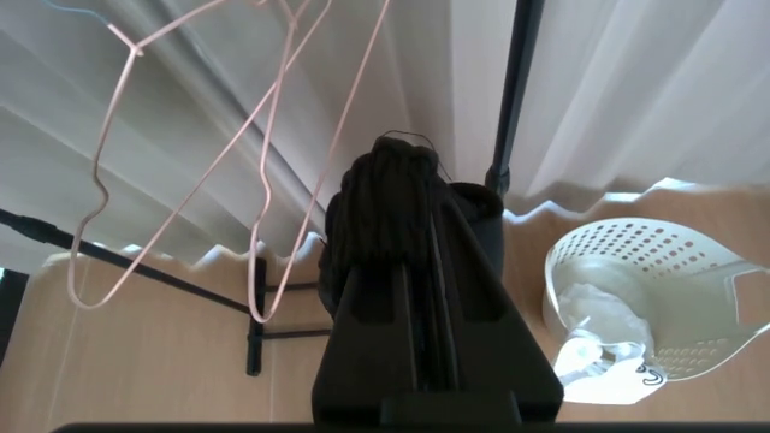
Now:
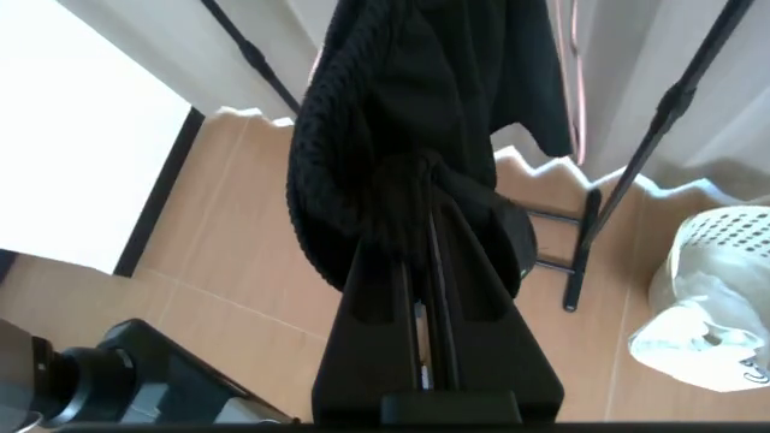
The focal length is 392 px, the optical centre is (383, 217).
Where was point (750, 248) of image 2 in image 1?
[602, 252]
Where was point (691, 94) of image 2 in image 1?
[507, 171]
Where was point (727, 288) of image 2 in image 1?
[600, 291]
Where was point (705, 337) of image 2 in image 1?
[603, 357]
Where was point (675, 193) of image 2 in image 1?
[530, 217]
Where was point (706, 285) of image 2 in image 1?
[584, 296]
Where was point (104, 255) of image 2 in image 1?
out of view
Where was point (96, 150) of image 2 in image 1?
out of view
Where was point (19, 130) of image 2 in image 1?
out of view
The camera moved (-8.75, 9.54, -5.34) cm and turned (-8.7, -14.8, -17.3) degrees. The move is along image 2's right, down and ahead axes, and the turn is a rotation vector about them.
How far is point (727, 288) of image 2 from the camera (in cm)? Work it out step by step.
In image 1: (600, 291)
Lens distortion: small
Without the rotation = (600, 291) rotated by (8.7, 14.8, 17.3) degrees = (715, 327)
Disparity in y = 327 − 288 = 39 px
Pixels from centre = 327 − 217 = 110 px
Depth = (focal length × move down − pixels from centre × move ahead) ÷ disparity = (392 × 9.54 − 110 × (-5.34)) ÷ 39 = (3739.68 − (-587.4)) ÷ 39 = 4327.08 ÷ 39 = 111.0 cm
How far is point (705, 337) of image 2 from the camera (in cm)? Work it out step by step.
In image 1: (603, 357)
Lens distortion: small
Without the rotation = (603, 357) rotated by (8.7, 14.8, 17.3) degrees = (687, 394)
Disparity in y = 394 − 337 = 57 px
Pixels from centre = 394 − 217 = 177 px
Depth = (focal length × move down − pixels from centre × move ahead) ÷ disparity = (392 × 9.54 − 177 × (-5.34)) ÷ 57 = (3739.68 − (-945.18)) ÷ 57 = 4684.86 ÷ 57 = 82.2 cm
